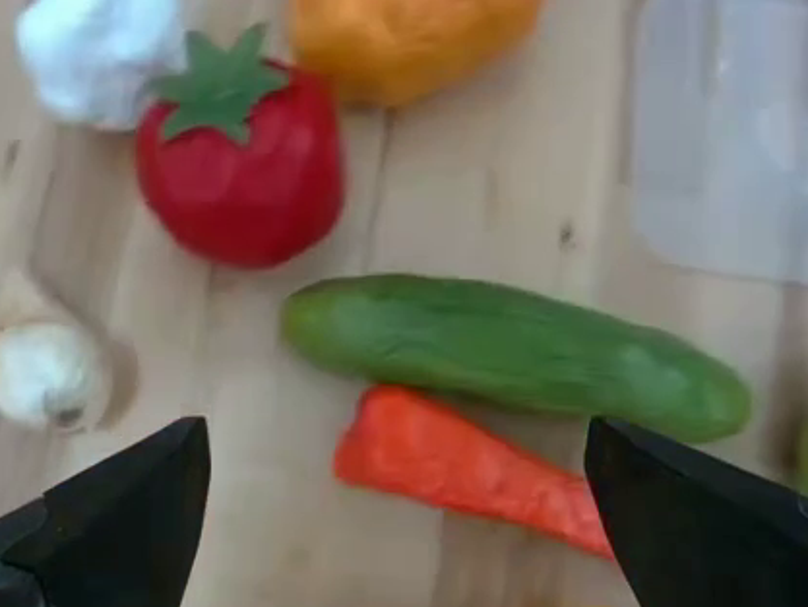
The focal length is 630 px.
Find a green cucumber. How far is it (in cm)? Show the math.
Pixel: (514, 348)
Edge pixels: (285, 301), (750, 397)
Size in pixels = sqrt((750 - 285)^2 + (397 - 301)^2) = 475 px
Real size: about 16.1 cm
Distance = focal length * real size / size in pixels = 630 * 16.1 / 475 = 21.4 cm
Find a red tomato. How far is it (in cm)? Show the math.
Pixel: (243, 150)
Edge pixels: (226, 49), (253, 266)
Size in pixels = sqrt((253 - 226)^2 + (266 - 49)^2) = 219 px
Real size: about 6.5 cm
Distance = focal length * real size / size in pixels = 630 * 6.5 / 219 = 18.7 cm
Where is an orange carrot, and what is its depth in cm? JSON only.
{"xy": [469, 468], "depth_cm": 20.4}
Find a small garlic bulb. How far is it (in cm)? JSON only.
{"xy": [47, 365], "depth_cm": 19.2}
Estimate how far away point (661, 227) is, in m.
0.250
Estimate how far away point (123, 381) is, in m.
0.228
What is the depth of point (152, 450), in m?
0.091
